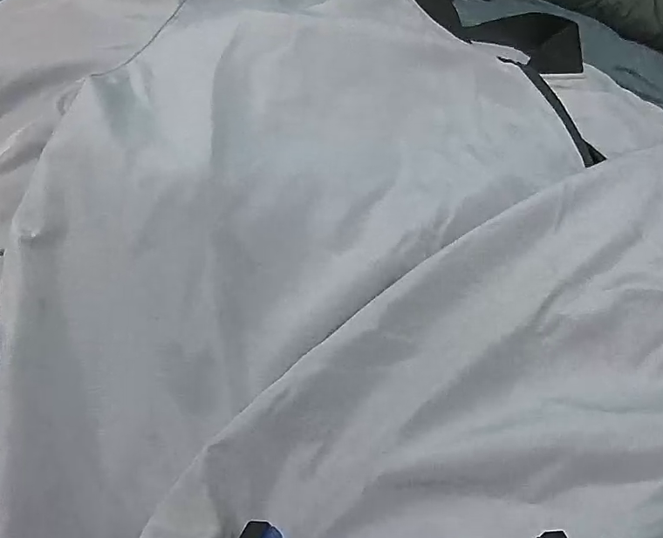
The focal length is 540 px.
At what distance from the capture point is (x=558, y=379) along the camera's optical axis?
135 millimetres

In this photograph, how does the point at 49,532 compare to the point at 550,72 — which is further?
the point at 550,72

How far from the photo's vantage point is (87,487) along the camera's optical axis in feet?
0.298

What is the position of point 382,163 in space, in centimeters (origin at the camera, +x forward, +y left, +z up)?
(17.9, -1.6, 3.6)

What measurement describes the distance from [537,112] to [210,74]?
0.535 feet

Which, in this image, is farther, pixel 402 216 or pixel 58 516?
pixel 402 216

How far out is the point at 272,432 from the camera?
10.7 cm

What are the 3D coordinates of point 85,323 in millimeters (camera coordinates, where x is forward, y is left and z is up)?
(110, 55, -10)

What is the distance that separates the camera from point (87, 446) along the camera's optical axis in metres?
0.096

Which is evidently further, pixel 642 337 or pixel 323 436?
pixel 642 337

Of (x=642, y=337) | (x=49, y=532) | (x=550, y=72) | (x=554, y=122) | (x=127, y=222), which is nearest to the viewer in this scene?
(x=49, y=532)

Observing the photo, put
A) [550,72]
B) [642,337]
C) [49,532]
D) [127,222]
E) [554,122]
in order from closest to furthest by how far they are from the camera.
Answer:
[49,532] → [127,222] → [642,337] → [554,122] → [550,72]

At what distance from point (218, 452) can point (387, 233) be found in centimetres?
8.3

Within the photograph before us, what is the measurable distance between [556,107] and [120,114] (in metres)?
0.222

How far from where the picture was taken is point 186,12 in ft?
0.746

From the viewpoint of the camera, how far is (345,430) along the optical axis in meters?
0.113

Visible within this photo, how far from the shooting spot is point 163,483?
0.098 m

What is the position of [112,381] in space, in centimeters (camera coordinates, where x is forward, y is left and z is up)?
(10.6, 4.8, -2.2)

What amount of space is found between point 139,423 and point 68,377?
0.018 m

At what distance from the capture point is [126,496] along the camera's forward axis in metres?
0.094

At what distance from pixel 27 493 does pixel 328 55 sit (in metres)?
0.198

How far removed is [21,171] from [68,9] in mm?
110

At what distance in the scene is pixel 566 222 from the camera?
7.19 inches
